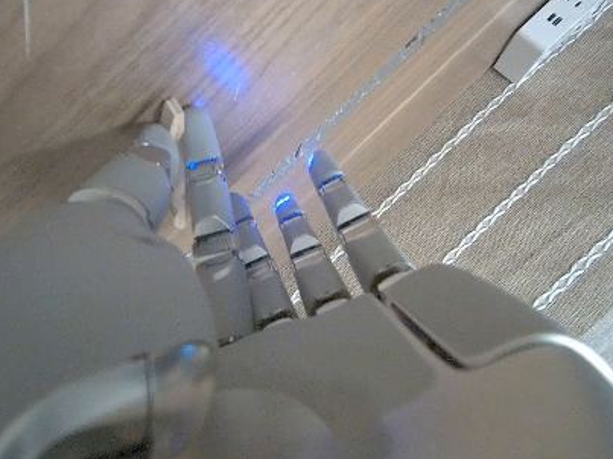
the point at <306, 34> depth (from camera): 15.9 cm
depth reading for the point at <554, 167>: 48.5 cm
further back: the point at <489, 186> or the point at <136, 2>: the point at <489, 186>
